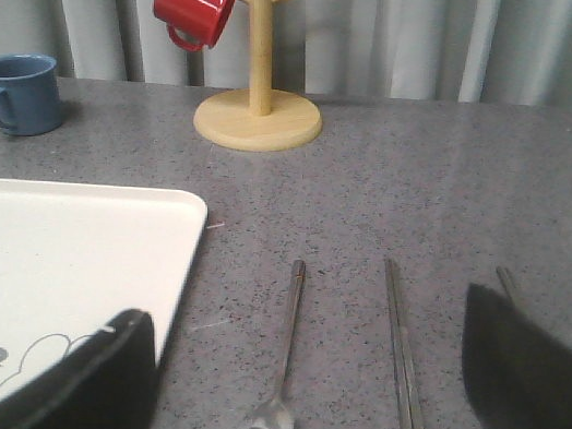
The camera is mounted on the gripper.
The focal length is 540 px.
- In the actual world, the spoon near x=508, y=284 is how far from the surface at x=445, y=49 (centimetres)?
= 40.2
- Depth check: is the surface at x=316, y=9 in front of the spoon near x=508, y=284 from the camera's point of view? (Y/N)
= N
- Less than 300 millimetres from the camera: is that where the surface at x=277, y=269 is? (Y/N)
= N
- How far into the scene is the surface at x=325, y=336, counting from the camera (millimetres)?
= 365
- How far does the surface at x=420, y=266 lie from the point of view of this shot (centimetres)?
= 42.7
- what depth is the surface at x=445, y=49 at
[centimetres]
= 70.3
